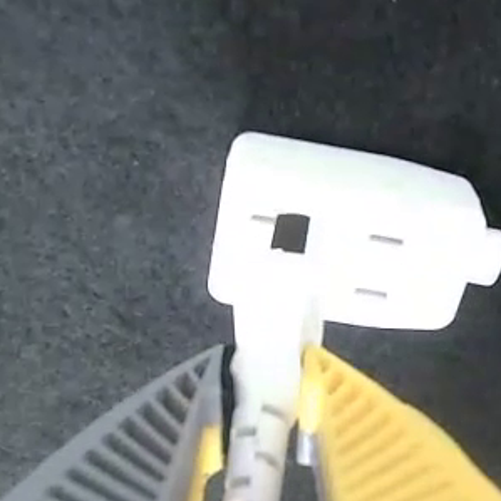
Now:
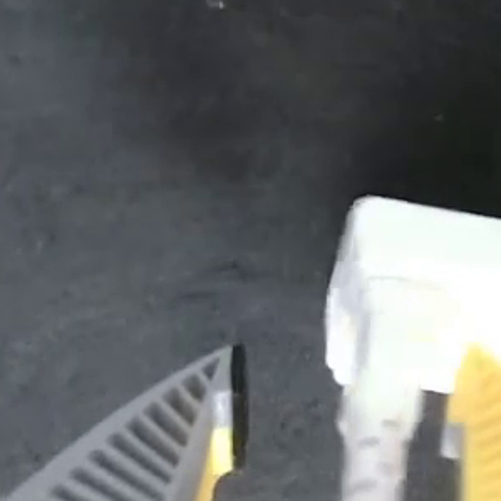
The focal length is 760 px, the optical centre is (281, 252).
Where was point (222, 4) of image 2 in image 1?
out of view
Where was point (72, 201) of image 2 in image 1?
[16, 7]
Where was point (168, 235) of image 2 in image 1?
[108, 67]
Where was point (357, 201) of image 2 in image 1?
moved
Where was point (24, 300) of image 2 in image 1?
out of view
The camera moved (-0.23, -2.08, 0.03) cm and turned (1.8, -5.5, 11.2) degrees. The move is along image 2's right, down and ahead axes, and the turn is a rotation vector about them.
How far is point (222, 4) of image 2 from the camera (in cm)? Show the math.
In image 1: out of view, so can't triangulate
Depth ≈ 12.2 cm
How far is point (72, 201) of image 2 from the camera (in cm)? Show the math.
In image 1: (16, 7)
Lens distortion: small
Corrected for the turn = (16, 7) rotated by (-1.8, 5.5, -11.2) degrees = (59, 87)
Disparity in y = 87 - 201 = -114 px
Pixels from centre = 87 - 252 = -165 px
Depth = (focal length * move down - pixels from centre * move ahead) / disparity = (760 * (-2.08) - (-165) * 0.03) / (-114) = (-1580.8 - (-4.95)) / (-114) = -1575.85 / (-114) = 13.8 cm
